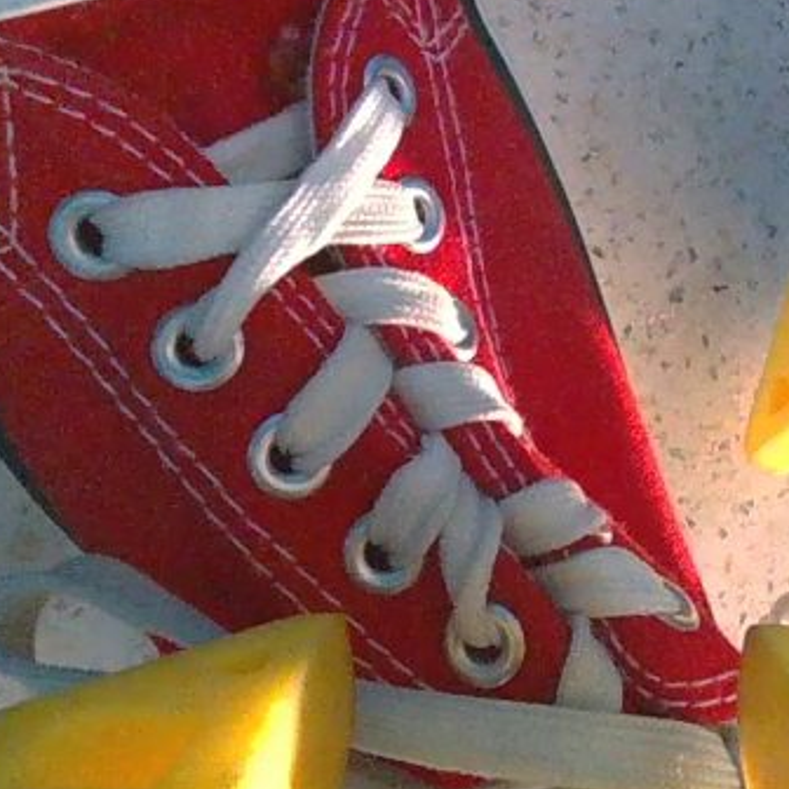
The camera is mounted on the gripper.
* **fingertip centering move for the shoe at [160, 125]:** left 0.043 m, up 0.048 m
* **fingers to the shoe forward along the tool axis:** 0.032 m
